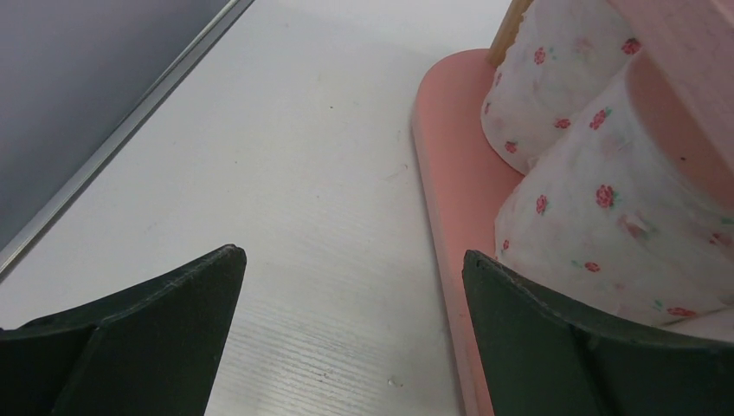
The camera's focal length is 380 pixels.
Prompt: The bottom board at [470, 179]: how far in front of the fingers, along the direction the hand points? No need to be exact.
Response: Close to 4 inches.

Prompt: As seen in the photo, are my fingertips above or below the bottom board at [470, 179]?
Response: The fingertips appear below the bottom board at [470, 179] in the photo.

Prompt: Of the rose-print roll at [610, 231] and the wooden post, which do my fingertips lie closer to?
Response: Go with the rose-print roll.

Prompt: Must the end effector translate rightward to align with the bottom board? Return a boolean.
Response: True

